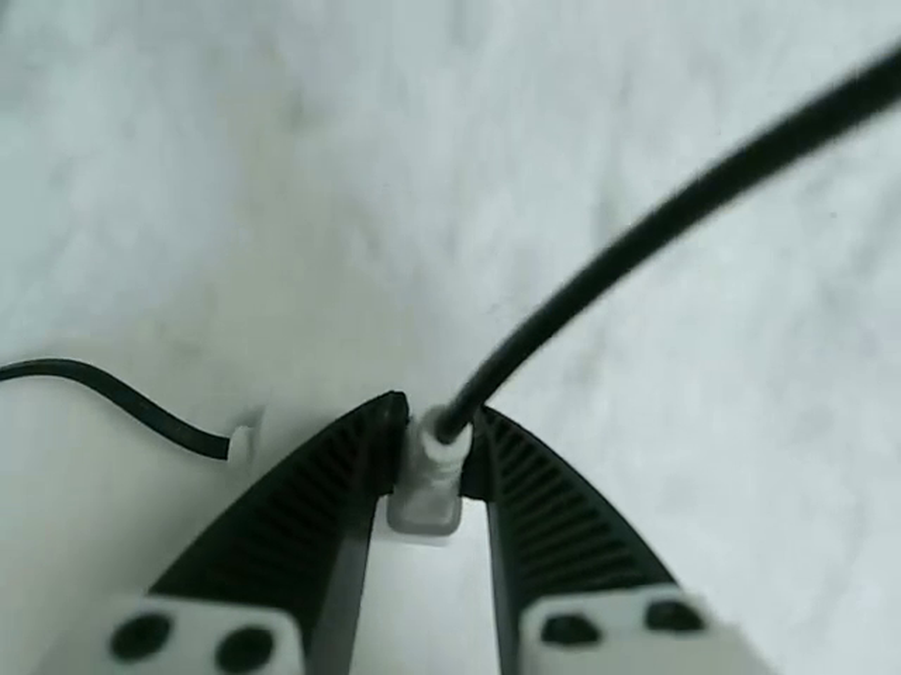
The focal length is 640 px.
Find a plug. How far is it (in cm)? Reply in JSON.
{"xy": [423, 492], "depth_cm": 12.4}
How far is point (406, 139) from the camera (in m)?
0.15
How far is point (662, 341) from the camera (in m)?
0.14
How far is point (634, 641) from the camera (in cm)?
7.3
